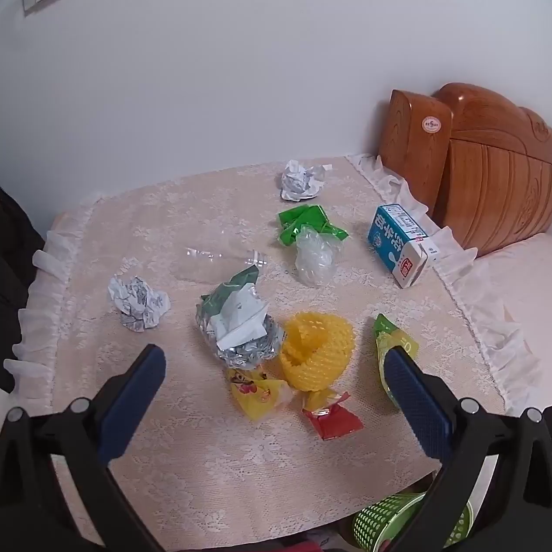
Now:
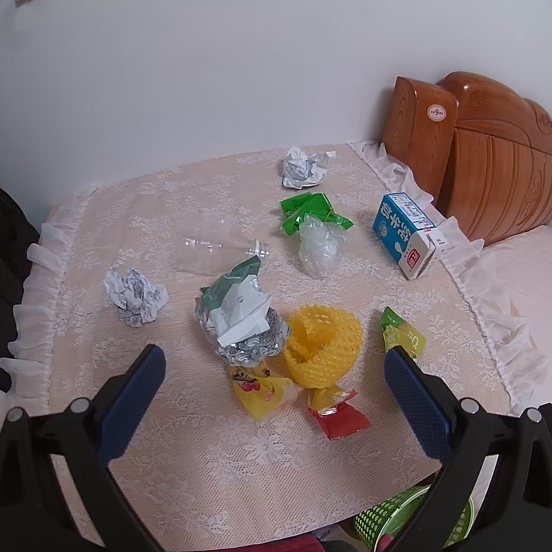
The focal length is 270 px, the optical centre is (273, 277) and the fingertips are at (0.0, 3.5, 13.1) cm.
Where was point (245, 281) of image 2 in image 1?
[243, 289]
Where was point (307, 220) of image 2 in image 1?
[303, 231]
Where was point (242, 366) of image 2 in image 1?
[240, 369]
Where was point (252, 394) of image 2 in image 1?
[249, 396]
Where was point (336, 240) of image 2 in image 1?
[331, 250]
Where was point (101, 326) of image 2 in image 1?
[104, 331]
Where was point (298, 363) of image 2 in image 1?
[293, 365]
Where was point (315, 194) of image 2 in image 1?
[312, 207]
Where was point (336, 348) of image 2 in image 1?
[328, 351]
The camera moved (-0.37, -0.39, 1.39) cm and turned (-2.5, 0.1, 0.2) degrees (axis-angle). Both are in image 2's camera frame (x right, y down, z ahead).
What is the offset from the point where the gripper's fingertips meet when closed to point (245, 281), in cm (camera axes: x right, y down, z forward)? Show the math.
Same point in image 1: (243, 289)
Lens distortion: small
Without the rotation = (243, 289) rotated by (2.5, -0.1, -0.2) degrees = (243, 277)
Parallax in y = 277 - 281 = -4 px, too small to triangulate
Depth by eye ≈ 25.6 cm
Right of the camera = (x - centre x) · depth / focal length = (245 - 273) · 25.6 / 270 = -2.7 cm
Down from the camera = (y - centre y) · depth / focal length = (281 - 277) · 25.6 / 270 = 0.4 cm
From the fingertips = (right, down, depth) - fingertips = (-2.7, 0.4, 25.6) - (0.0, 3.5, 13.1) = (-2.7, -3.1, 12.5) cm
Would closing now pinch that exact spot? no
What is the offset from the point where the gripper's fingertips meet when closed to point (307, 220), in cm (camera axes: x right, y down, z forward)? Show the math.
Same point in image 1: (303, 231)
Lens distortion: small
Without the rotation = (303, 231) rotated by (2.5, -0.1, -0.2) degrees = (303, 219)
Parallax in x = 303 - 307 = -4 px, too small to triangulate
Depth by eye ≈ 31.7 cm
Right of the camera ≈ 4.1 cm
Down from the camera ≈ -6.8 cm
From the fingertips = (right, down, depth) - fingertips = (4.1, -6.8, 31.7) - (0.0, 3.5, 13.1) = (4.1, -10.3, 18.6) cm
Would closing now pinch that exact spot? no
